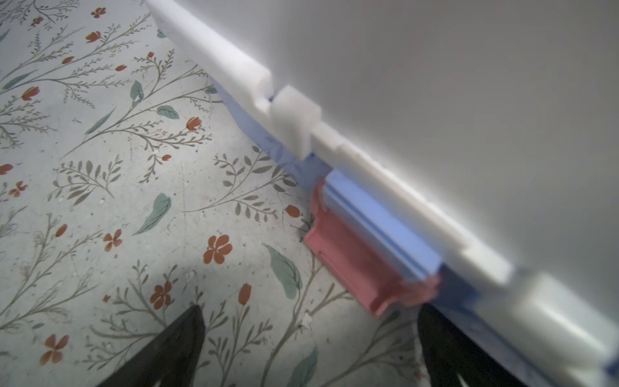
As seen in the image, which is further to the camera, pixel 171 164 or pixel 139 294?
pixel 171 164

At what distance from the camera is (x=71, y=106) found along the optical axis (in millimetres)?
182

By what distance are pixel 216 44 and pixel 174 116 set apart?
128 millimetres

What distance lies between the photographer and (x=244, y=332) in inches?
4.31

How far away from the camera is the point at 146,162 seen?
0.154 meters

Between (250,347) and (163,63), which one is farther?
(163,63)

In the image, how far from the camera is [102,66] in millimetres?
199

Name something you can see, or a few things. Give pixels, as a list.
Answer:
- pink latch (351, 264)

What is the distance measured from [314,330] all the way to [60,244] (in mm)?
165

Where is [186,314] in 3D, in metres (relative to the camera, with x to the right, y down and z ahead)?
(-0.049, 0.045, 0.086)

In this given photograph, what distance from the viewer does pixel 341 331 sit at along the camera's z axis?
0.349ft

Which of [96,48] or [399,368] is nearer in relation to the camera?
[399,368]

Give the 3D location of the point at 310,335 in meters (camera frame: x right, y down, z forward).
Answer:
(0.000, 0.065, 0.107)

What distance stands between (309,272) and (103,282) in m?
0.119

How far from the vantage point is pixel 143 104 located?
17.6 cm

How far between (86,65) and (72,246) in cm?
16.7

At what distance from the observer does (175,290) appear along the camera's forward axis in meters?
0.120

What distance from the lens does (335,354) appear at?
103 mm
